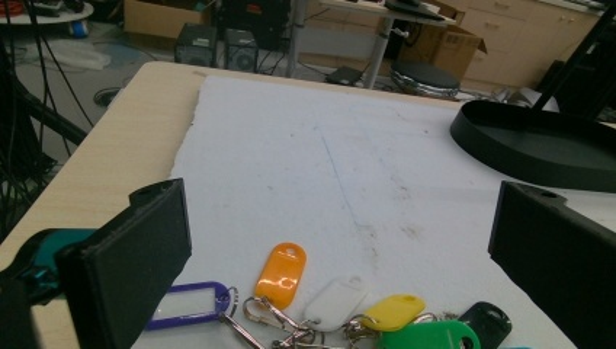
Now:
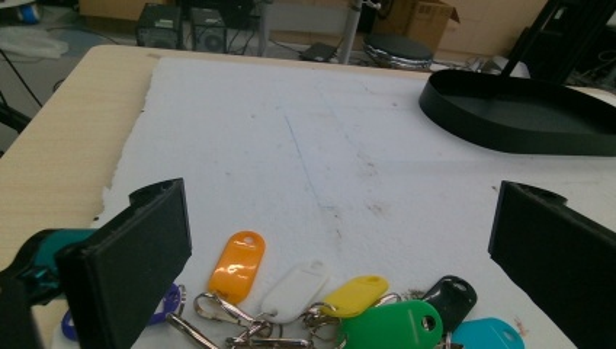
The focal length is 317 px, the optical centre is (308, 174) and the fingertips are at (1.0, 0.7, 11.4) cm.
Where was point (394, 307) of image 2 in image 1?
[432, 325]
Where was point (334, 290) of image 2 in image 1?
[372, 305]
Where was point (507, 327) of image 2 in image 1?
out of view
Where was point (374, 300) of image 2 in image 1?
[412, 317]
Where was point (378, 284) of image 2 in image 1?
[414, 303]
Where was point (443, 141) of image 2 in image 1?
[475, 170]
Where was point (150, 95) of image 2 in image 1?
[198, 110]
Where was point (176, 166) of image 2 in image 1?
[223, 177]
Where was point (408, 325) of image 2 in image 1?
[447, 344]
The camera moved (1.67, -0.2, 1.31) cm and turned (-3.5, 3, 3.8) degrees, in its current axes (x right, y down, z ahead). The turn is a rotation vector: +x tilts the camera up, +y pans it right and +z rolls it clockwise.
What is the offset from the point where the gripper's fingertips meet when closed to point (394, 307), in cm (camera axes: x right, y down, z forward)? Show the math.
Same point in image 1: (432, 325)
Lens distortion: small
Corrected for the turn = (432, 325) rotated by (3.5, -3, -3.8) degrees = (419, 292)
Parallax in x = 419 - 394 = 25 px
Pixels from centre = 419 - 308 = 111 px
Depth = (focal length * move right - pixels from centre * move ahead) / parallax = (317 * 1.67 - 111 * 1.31) / 25 = (529.39 - 145.41) / 25 = 383.98 / 25 = 15.4 cm
Right of the camera = (x - centre x) * depth / focal length = (394 - 308) * 15.4 / 317 = 4.2 cm
Down from the camera = (y - centre y) * depth / focal length = (307 - 174) * 15.4 / 317 = 6.5 cm
Offset = (right, down, depth) - fingertips = (4.2, 6.5, 15.4) - (1.0, 0.7, 11.4) = (3.2, 5.8, 4.0) cm
Would closing now pinch that exact spot? no
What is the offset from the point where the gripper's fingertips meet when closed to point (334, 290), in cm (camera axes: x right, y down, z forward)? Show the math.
Same point in image 1: (372, 305)
Lens distortion: small
Corrected for the turn = (372, 305) rotated by (3.5, -3, -3.8) degrees = (361, 278)
Parallax in x = 361 - 334 = 27 px
Pixels from centre = 361 - 308 = 53 px
Depth = (focal length * move right - pixels from centre * move ahead) / parallax = (317 * 1.67 - 53 * 1.31) / 27 = (529.39 - 69.43) / 27 = 459.96 / 27 = 17.0 cm
Right of the camera = (x - centre x) * depth / focal length = (334 - 308) * 17.0 / 317 = 1.4 cm
Down from the camera = (y - centre y) * depth / focal length = (290 - 174) * 17.0 / 317 = 6.2 cm
Offset = (right, down, depth) - fingertips = (1.4, 6.2, 17.0) - (1.0, 0.7, 11.4) = (0.4, 5.5, 5.6) cm
Would closing now pinch that exact spot? no
